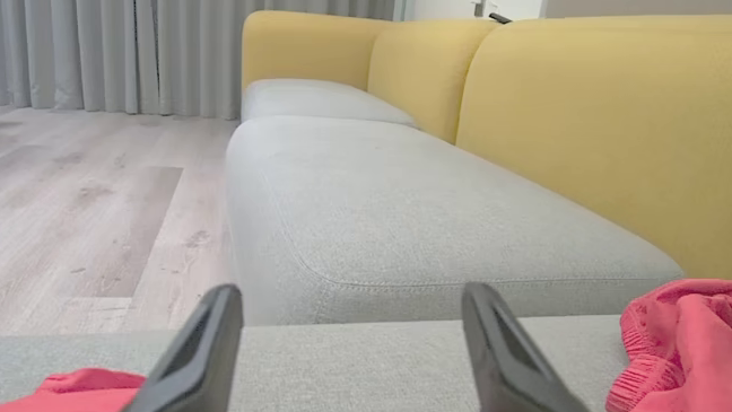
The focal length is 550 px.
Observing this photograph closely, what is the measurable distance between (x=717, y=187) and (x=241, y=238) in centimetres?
74.7

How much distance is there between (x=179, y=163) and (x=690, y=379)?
230.4 centimetres

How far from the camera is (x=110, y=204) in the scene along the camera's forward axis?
1.752m

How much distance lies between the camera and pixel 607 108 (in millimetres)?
1033

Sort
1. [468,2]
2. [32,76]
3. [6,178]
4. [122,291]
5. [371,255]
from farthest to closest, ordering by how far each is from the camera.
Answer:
[32,76]
[468,2]
[6,178]
[122,291]
[371,255]

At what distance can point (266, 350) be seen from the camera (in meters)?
0.374

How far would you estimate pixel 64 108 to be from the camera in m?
3.362

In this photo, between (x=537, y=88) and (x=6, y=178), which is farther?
(x=6, y=178)

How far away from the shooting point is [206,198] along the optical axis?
1.921 meters

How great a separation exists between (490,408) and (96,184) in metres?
2.115

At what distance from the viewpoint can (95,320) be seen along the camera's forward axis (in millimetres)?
1076

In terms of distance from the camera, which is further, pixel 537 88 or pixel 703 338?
pixel 537 88

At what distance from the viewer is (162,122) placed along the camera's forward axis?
3.270m

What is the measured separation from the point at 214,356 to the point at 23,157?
2.546 meters

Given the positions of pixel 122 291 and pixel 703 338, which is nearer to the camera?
pixel 703 338

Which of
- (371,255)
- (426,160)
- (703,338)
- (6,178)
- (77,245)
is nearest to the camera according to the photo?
(703,338)

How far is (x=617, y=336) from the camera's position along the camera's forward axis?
0.441 meters

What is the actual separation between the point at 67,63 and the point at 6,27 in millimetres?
366

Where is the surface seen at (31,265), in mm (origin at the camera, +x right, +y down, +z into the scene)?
(-799, 142, 1278)

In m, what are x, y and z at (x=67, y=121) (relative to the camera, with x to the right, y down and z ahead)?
(-1.626, -0.461, 2.995)

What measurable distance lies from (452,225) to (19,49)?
3.432 m

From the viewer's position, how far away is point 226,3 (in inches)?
135.40

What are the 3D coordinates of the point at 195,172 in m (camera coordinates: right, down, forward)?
(-0.686, -0.135, 2.237)
